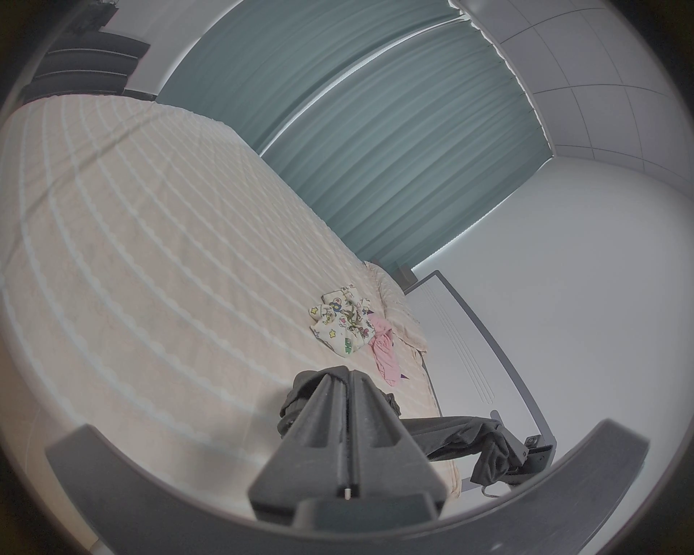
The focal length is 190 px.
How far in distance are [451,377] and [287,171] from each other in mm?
1934

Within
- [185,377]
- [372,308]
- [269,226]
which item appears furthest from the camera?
[372,308]

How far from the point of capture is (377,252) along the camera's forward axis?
1869 millimetres

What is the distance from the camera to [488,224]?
4.858 ft

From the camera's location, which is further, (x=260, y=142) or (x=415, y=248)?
(x=415, y=248)

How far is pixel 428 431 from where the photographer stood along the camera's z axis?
181mm

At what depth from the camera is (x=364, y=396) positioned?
69 mm

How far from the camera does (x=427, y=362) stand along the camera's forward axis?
104.2 centimetres

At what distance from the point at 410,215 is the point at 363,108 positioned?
40.68 inches

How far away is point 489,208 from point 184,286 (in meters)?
2.328

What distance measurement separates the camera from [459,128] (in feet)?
4.032

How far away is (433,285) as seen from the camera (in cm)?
147.8

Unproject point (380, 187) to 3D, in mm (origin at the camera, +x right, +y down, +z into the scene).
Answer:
(304, -793, 1540)

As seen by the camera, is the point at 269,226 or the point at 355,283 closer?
the point at 269,226

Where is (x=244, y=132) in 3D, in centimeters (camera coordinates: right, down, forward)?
(-89.1, -126.5, 125.8)

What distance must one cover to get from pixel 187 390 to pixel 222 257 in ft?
0.998

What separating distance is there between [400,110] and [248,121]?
4.269ft

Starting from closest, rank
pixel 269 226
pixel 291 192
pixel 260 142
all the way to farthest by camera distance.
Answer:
pixel 269 226 → pixel 291 192 → pixel 260 142

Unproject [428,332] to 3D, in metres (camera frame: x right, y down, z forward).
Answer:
(0.563, 0.379, 1.200)

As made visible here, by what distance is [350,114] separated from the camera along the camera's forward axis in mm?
1232

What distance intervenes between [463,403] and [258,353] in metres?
0.979

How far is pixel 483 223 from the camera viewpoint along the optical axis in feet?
5.067

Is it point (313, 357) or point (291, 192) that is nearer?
point (313, 357)
